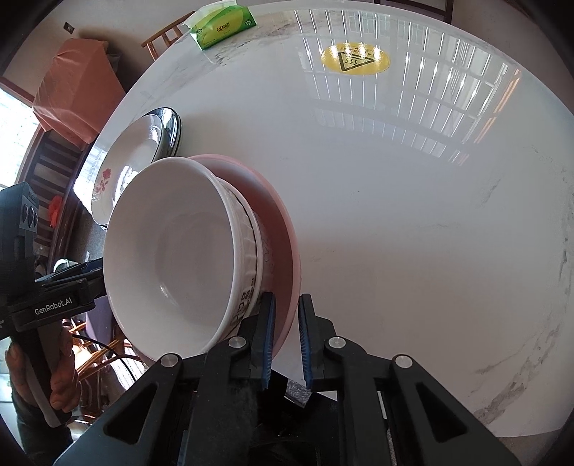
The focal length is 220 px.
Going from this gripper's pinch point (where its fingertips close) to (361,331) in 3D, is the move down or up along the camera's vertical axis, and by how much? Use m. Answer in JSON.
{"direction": "down", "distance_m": 0.034}

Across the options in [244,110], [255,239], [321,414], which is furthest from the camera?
[321,414]

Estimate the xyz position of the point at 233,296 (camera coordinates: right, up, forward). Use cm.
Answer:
(-2.2, -2.3, 9.0)

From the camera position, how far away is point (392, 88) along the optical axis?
19.0 centimetres

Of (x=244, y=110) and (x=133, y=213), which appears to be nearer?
(x=133, y=213)

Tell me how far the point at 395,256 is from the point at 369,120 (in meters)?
0.14

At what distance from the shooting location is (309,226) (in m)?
0.19

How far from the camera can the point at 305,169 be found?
0.20 meters

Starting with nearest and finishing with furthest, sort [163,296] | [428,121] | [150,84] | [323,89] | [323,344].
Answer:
1. [323,344]
2. [163,296]
3. [428,121]
4. [323,89]
5. [150,84]

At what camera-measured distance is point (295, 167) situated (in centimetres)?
20.0

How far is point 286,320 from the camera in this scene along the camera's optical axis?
0.11m

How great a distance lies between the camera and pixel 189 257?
0.479 ft

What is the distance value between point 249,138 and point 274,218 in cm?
15.1

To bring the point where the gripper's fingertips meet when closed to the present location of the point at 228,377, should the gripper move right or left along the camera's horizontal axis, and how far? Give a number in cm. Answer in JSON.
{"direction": "left", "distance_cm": 1.9}

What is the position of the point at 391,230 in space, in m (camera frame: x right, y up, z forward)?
(0.087, 0.010, 0.167)

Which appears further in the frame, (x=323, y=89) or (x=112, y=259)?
(x=323, y=89)

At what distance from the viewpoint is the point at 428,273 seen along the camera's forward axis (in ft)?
0.50

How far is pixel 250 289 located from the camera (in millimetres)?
101

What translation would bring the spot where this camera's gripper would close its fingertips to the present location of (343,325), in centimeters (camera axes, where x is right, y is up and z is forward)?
(4.5, -2.9, 3.5)

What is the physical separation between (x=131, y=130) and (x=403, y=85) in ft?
1.28

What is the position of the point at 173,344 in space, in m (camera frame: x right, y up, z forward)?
(-0.074, -0.066, 0.120)

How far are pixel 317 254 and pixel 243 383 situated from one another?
131 mm

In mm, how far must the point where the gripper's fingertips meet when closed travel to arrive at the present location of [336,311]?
58

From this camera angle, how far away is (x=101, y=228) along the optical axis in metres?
0.29

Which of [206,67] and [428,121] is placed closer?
[428,121]

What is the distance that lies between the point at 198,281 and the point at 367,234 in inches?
5.32

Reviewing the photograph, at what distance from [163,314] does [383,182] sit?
207 millimetres
